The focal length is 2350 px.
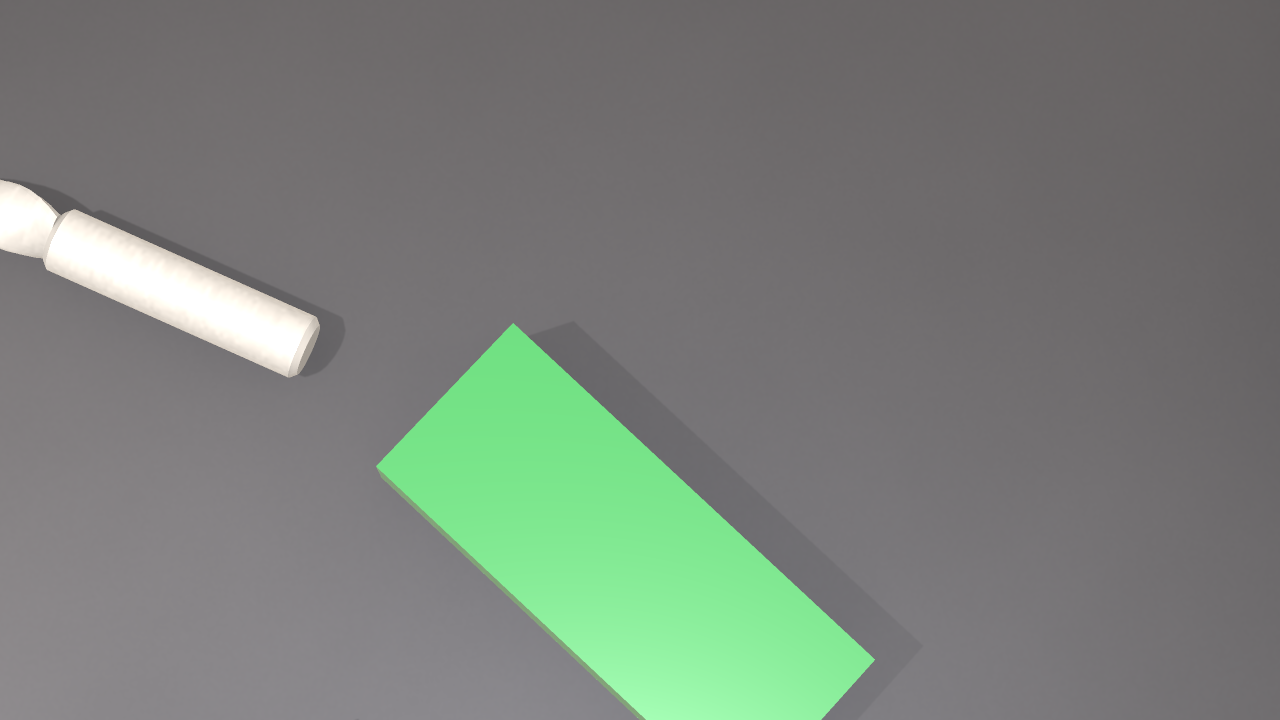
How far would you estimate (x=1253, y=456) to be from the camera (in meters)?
0.33

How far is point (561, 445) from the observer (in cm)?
30.7

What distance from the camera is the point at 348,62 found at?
32.9 centimetres

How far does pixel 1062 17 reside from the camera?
337 mm

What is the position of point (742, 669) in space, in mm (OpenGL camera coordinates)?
(13, -40, -304)

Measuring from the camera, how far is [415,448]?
30.6 centimetres

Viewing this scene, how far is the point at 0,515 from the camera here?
317 mm

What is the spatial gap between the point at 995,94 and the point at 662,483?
0.08m

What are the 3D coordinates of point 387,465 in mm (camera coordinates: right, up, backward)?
(-33, -14, -305)

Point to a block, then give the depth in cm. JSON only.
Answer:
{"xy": [615, 550], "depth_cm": 30.6}

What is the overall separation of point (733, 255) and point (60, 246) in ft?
0.30

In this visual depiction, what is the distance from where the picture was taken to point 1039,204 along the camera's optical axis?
33.2 cm

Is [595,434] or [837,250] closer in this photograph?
[595,434]

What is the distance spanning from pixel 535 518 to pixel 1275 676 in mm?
106

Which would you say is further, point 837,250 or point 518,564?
point 837,250

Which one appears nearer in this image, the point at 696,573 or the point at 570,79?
the point at 696,573

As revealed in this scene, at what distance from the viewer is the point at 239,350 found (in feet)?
1.03

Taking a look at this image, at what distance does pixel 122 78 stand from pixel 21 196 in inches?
0.90
